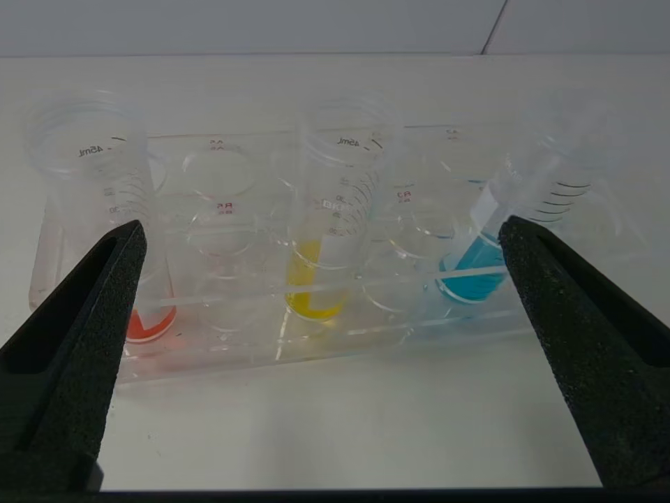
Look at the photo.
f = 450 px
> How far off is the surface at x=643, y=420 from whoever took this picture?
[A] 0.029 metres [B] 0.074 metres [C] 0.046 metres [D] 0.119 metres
[B]
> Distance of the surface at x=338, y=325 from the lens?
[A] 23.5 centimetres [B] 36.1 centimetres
[A]
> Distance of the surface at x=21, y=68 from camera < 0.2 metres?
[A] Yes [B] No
[B]
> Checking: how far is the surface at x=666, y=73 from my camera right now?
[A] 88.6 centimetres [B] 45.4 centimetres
[B]
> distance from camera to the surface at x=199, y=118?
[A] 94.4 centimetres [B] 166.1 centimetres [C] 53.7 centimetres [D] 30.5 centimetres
[D]
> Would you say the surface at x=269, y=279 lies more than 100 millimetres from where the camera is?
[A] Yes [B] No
[A]
